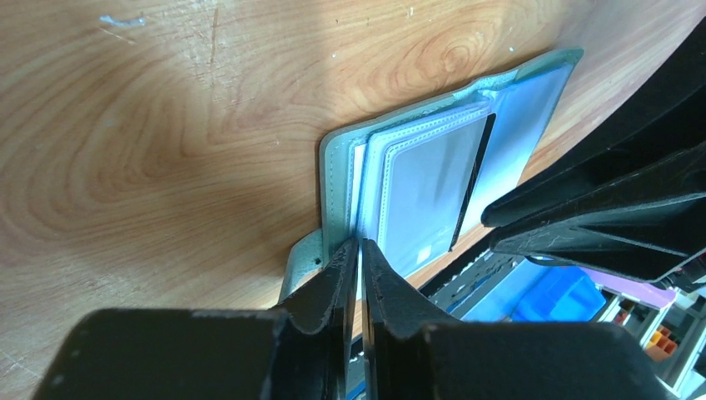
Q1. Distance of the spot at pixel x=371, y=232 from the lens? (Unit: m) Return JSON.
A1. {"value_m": 0.146}

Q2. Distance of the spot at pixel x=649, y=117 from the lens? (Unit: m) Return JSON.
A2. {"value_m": 0.145}

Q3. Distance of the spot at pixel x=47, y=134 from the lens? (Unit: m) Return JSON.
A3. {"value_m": 0.064}

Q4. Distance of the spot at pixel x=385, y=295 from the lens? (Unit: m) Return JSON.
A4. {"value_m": 0.088}

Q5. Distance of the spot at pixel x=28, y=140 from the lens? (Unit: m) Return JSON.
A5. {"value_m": 0.063}

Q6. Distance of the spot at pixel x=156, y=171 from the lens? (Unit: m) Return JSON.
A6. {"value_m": 0.082}

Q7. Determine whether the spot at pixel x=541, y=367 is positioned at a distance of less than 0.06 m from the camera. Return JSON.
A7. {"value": true}

